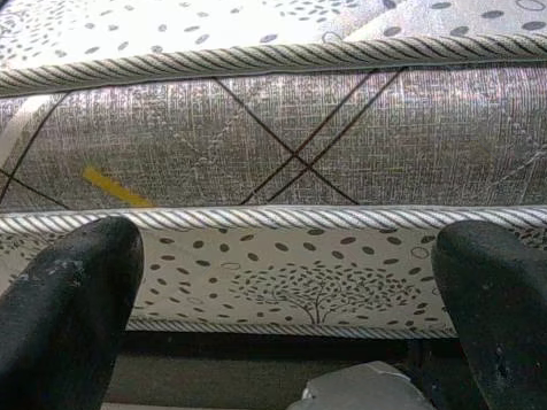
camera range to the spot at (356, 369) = 25.3 centimeters
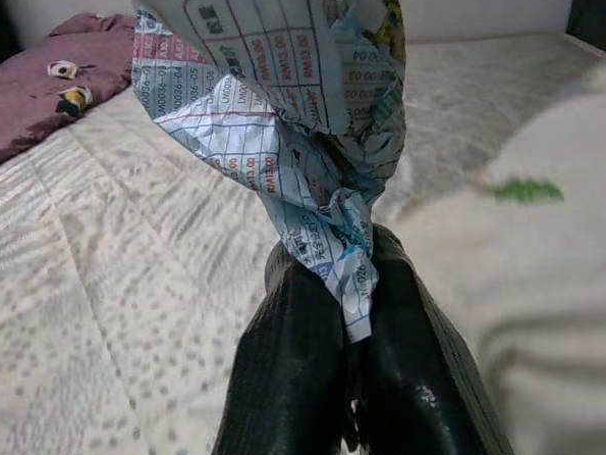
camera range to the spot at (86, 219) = 57.1 centimeters
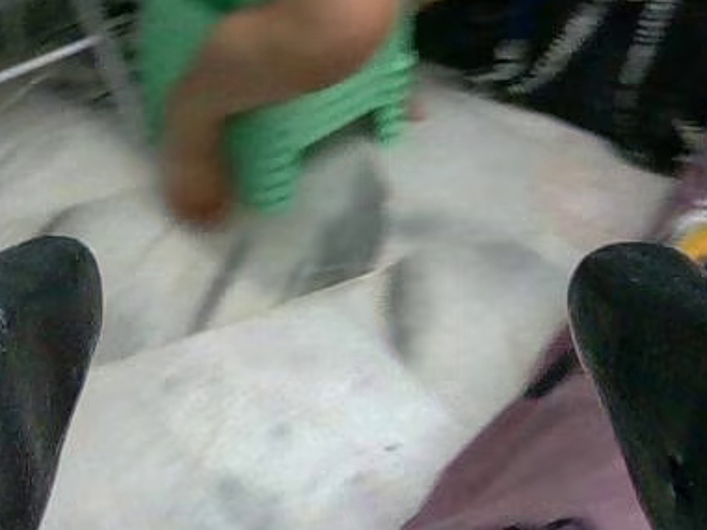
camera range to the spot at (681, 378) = 7.9 centimeters
